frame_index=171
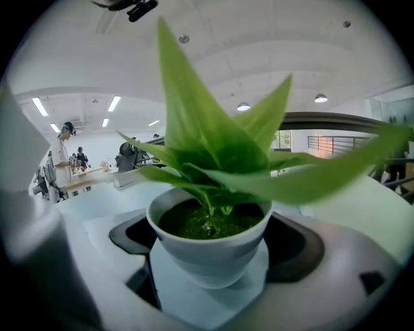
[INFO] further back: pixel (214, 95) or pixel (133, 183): Pixel (214, 95).
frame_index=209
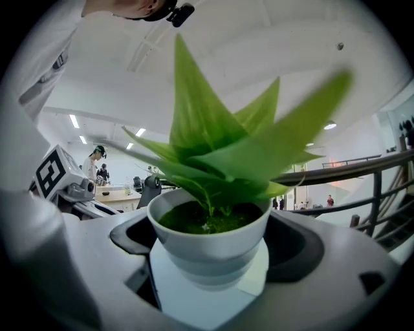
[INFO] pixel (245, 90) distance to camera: 266 centimetres.
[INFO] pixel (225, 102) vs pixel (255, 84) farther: Pixel (225, 102).
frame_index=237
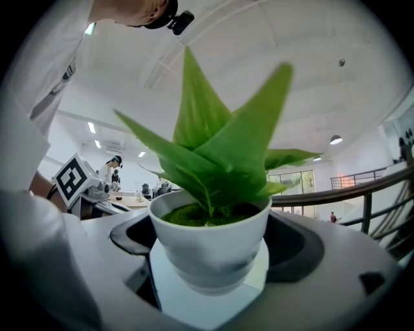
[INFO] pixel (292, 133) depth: 367 centimetres.
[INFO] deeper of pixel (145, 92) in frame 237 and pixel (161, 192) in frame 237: Pixel (145, 92) in frame 237.
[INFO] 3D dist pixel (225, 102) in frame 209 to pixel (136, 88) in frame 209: 288 centimetres.
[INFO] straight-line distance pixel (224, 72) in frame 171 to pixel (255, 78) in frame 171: 133 centimetres.
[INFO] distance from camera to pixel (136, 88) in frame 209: 152 centimetres.
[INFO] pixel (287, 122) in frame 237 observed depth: 318 centimetres.
